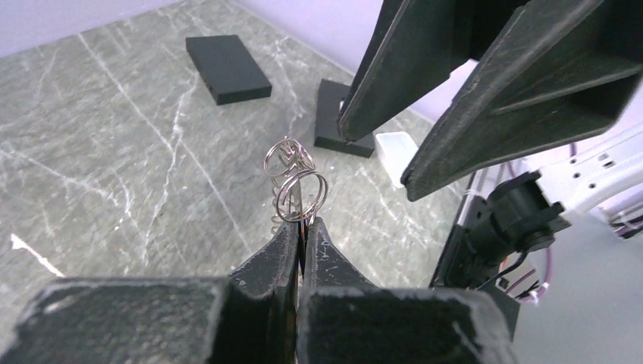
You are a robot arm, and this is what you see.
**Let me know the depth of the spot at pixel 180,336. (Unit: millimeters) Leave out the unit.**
31

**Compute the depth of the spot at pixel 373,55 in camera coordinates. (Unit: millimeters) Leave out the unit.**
125

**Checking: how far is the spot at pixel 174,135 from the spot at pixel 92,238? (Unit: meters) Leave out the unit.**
0.183

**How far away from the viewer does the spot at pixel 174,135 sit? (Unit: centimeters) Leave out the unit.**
48.7

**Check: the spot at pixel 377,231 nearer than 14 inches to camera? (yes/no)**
No

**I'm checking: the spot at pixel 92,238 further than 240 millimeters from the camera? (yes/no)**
Yes

